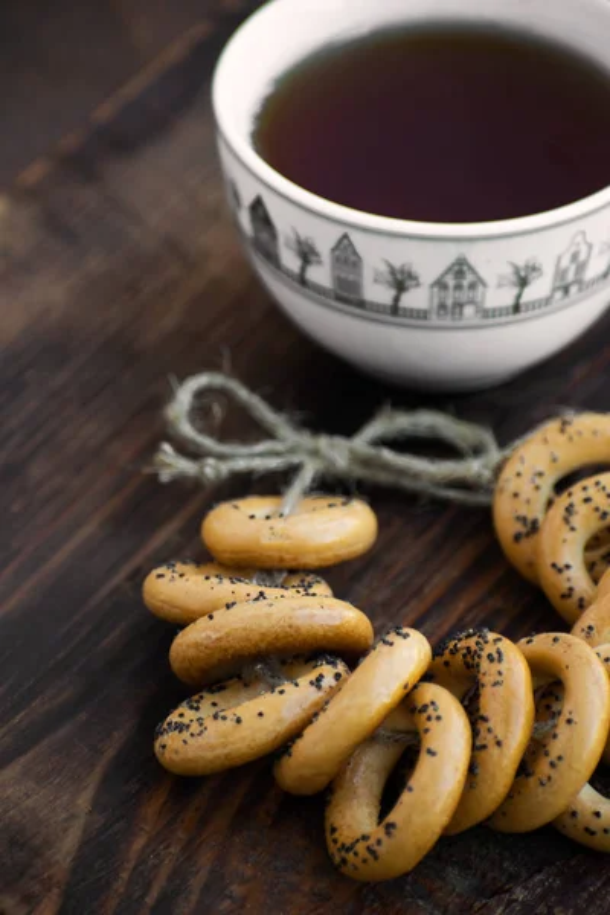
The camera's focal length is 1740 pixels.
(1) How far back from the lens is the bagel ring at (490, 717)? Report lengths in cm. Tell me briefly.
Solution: Approximately 37.9cm.
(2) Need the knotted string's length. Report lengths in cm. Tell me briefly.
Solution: 8.8cm end to end.
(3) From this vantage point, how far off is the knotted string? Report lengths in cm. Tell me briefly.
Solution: About 46.0cm.
